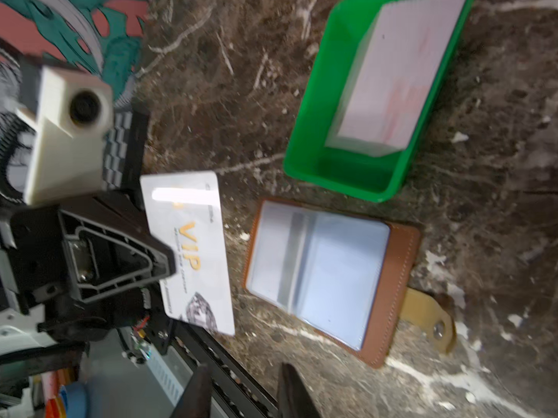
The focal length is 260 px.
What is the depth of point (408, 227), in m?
0.19
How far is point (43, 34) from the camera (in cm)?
51.6
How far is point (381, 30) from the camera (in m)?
0.17
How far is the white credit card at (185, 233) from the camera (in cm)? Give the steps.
True size ≈ 8.4 cm
Opposite edges: (178, 173), (197, 325)
Size in pixels = √((197 − 178)² + (325 − 173)²) = 153 px
Distance = focal length × true size / size in pixels = 260 × 8.4 / 153 = 14.3 cm
